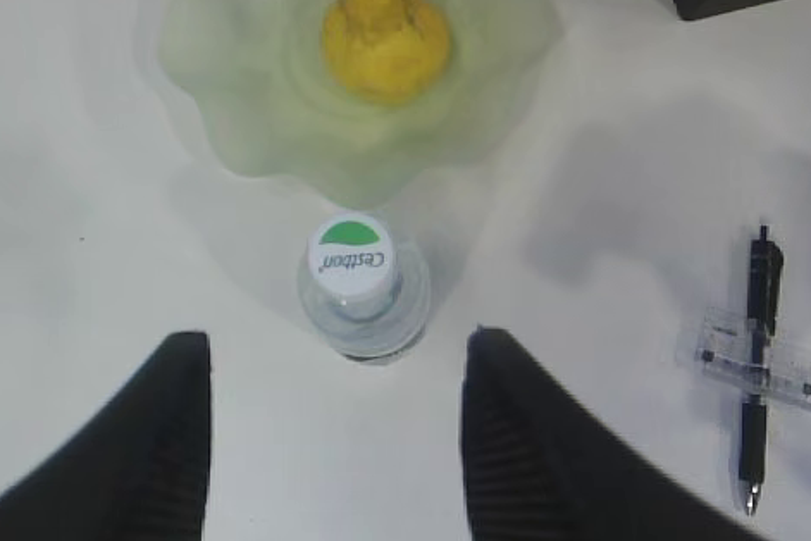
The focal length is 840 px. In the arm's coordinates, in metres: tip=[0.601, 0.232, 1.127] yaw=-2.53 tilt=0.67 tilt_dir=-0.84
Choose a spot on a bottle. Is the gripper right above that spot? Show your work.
Bottle: at (362, 274)
Where the gripper would land: (382, 418)
Error right in the image ≈ -0.002 m
Error up in the image ≈ 0.047 m
Image right, in the arm's axes = (cos(yaw), sin(yaw)) = (cos(-2.53), sin(-2.53)) = (-0.819, -0.574)
Image up, in the arm's axes = (-sin(yaw), cos(yaw)) = (0.574, -0.819)
Move = error right × image right + error up × image up = -0.002 × (-0.819, -0.574) + 0.047 × (0.574, -0.819) = (0.029, -0.037) m
Goal = tip + move = (0.601, 0.232) + (0.029, -0.037) = (0.630, 0.195) m
Length of the move = √(0.029² + (-0.037)²) = 0.047 m
Lined up (within 0.02 m)? 0.047 ≥ 0.02, so no
